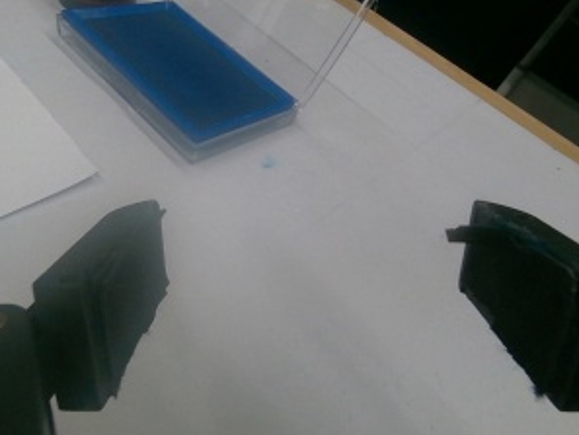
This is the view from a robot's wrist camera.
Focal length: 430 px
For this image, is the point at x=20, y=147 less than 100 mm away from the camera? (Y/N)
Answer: N
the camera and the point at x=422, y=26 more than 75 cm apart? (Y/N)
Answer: Y
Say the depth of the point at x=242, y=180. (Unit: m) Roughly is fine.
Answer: about 0.23 m
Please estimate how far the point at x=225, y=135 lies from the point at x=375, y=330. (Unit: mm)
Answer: about 127 mm
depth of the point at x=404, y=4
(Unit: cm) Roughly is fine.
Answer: about 174 cm
